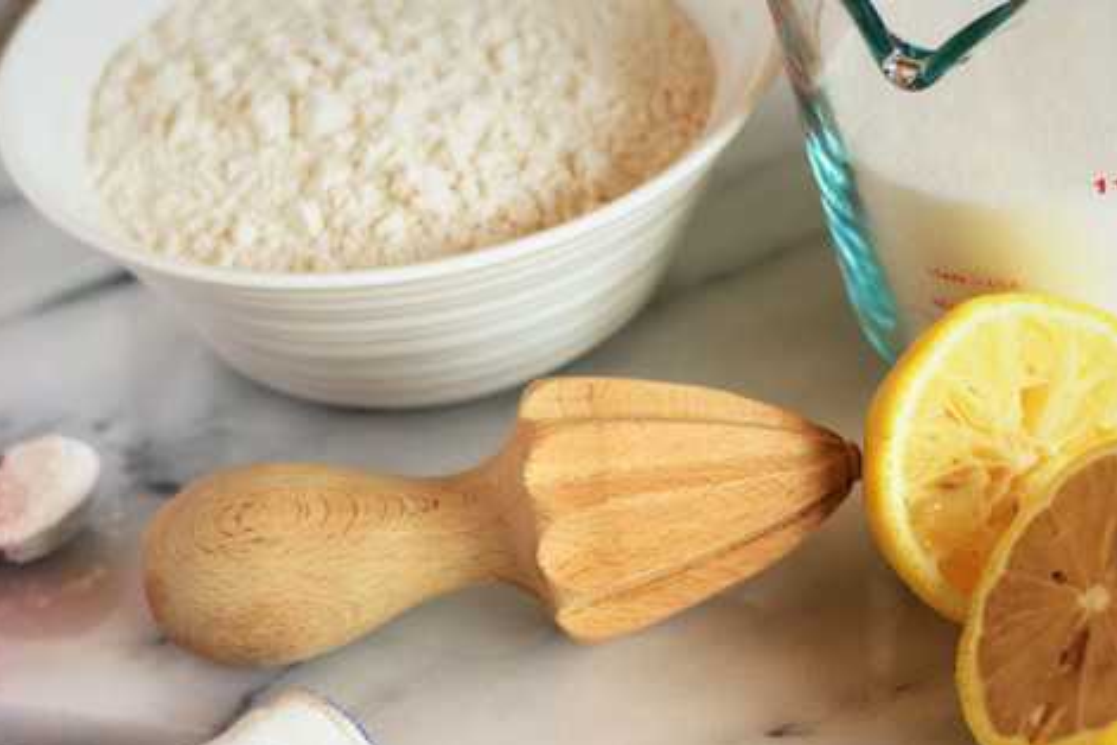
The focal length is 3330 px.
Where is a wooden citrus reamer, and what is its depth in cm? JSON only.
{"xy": [515, 520], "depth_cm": 66.3}
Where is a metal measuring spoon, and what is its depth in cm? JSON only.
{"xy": [22, 497], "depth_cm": 72.1}
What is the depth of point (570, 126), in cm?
71.5
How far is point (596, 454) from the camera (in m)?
0.650
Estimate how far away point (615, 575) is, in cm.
65.7
